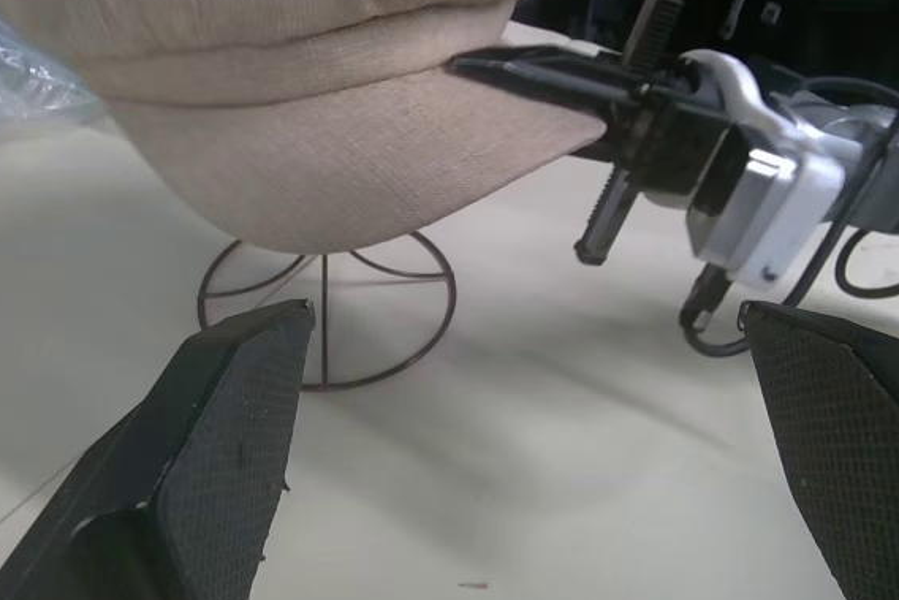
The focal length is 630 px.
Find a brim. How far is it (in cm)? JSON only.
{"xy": [352, 168], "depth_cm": 18.7}
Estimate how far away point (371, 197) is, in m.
0.188
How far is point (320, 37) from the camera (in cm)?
17.9
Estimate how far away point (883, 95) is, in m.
0.279
